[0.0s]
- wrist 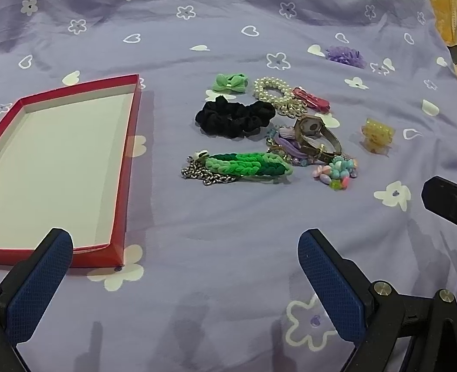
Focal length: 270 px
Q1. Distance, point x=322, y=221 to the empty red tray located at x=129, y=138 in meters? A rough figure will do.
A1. 0.20 m.

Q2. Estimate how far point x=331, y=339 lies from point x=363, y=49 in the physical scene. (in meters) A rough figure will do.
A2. 0.64 m.

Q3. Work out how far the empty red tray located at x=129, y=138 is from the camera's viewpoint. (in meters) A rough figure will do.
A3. 0.26 m.

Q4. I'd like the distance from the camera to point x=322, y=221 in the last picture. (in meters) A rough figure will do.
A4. 0.21 m.

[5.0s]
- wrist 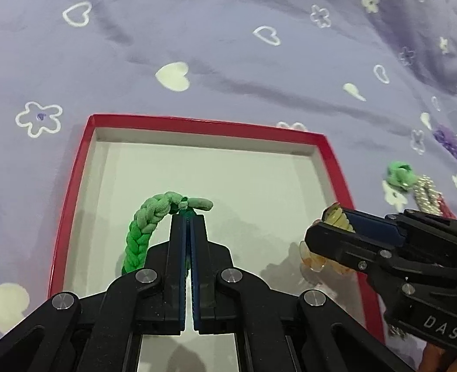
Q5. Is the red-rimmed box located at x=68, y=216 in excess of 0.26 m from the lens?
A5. No.

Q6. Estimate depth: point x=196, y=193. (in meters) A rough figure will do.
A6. 0.21 m.

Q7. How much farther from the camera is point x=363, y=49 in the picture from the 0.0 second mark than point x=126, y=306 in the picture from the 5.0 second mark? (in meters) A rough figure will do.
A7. 0.48 m.

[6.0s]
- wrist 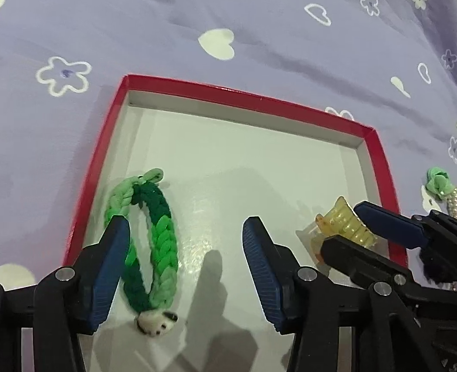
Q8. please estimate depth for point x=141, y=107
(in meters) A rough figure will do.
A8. 0.18 m.

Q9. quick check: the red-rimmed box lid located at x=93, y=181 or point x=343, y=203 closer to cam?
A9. The red-rimmed box lid located at x=93, y=181.

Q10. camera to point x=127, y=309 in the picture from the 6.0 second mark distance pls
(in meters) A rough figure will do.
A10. 0.13 m.

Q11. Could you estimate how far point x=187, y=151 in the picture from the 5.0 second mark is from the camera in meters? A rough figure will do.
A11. 0.22 m.

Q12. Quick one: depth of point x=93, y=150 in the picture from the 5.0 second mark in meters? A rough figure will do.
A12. 0.19 m.

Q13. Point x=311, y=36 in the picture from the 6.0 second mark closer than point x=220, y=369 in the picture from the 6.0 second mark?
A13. No.

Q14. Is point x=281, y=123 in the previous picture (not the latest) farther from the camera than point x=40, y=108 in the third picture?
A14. Yes.

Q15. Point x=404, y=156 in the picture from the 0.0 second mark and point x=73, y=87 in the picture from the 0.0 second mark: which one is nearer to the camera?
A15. Point x=404, y=156 in the picture from the 0.0 second mark.

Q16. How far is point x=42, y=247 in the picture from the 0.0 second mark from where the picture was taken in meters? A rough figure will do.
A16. 0.08 m.

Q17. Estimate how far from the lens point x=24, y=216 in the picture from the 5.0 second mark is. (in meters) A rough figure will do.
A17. 0.14 m.

